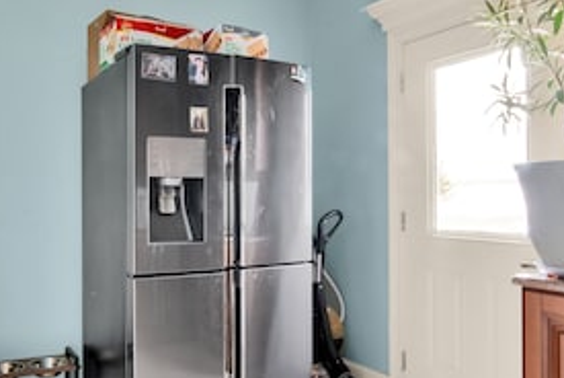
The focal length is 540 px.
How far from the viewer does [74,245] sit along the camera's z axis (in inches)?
113

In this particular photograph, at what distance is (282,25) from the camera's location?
3755 mm

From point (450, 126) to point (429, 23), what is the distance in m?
0.54

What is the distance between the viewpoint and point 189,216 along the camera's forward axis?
237 centimetres

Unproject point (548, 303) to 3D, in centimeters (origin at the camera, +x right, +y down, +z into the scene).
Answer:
(81, 36, 180)

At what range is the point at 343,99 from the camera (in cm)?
353

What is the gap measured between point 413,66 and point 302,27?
42.9 inches

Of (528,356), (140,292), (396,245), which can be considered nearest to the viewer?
(528,356)

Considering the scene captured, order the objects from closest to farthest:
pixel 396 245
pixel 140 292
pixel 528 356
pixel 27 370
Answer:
1. pixel 528 356
2. pixel 140 292
3. pixel 27 370
4. pixel 396 245

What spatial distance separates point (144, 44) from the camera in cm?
232

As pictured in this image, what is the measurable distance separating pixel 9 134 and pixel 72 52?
0.57m

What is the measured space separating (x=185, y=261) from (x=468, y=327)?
1.45 m

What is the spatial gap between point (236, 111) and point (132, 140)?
50 centimetres

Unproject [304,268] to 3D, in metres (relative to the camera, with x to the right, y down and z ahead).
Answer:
(0.09, 0.38, 2.63)

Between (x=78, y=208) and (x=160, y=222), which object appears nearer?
(x=160, y=222)

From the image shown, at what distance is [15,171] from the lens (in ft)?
8.90

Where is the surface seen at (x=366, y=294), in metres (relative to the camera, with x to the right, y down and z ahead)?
(0.48, 0.64, 3.35)

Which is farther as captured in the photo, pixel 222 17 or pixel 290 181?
pixel 222 17

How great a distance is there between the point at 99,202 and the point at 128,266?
51 cm

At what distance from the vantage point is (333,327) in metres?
3.41

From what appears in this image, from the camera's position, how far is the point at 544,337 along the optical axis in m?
1.80

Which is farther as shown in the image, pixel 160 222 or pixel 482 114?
pixel 482 114

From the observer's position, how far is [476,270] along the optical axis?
2.74 meters
